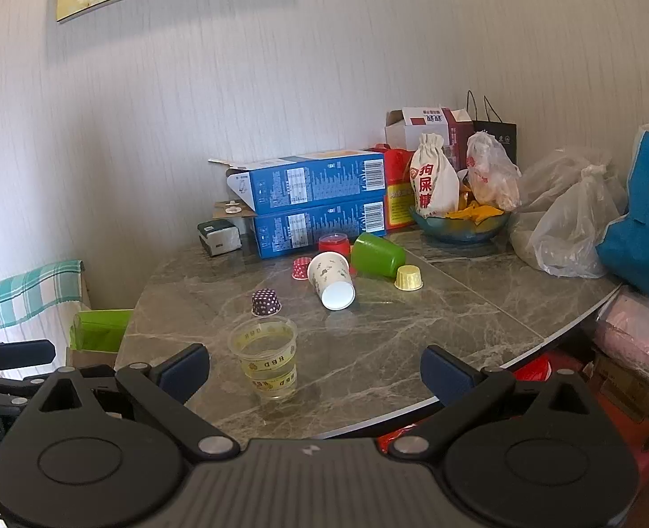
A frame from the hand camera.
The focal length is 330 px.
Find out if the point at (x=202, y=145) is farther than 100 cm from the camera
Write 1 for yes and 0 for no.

0

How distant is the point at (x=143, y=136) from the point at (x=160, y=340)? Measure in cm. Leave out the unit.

60.8

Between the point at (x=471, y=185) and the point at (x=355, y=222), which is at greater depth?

point at (x=355, y=222)

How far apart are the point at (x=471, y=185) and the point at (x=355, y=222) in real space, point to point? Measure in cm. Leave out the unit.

27.4

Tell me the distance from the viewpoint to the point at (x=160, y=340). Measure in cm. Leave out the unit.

46.6

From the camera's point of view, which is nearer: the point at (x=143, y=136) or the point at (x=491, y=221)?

point at (x=491, y=221)

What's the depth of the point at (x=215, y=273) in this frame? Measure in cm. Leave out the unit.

68.6

